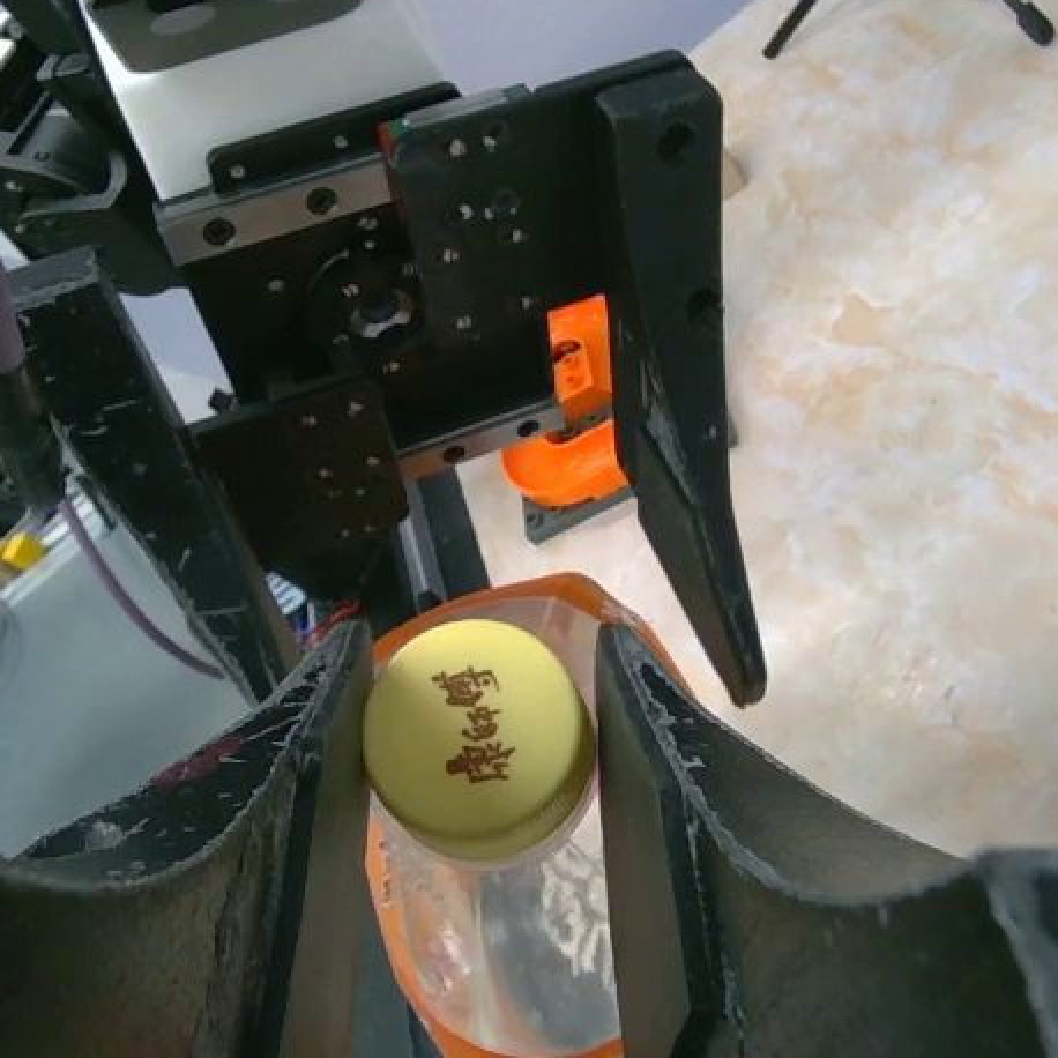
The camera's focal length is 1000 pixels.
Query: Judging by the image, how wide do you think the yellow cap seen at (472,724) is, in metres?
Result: 0.030 metres
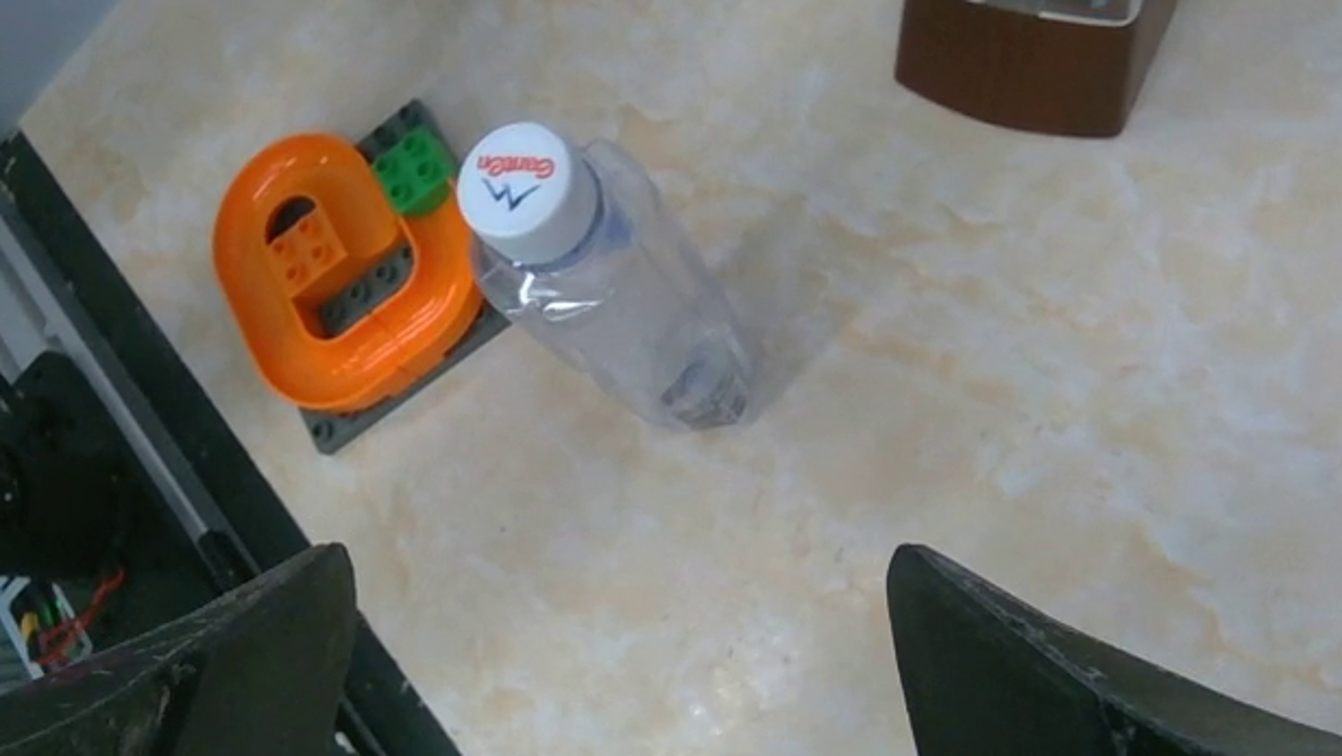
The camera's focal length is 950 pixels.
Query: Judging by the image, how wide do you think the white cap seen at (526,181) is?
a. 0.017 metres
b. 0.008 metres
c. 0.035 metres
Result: c
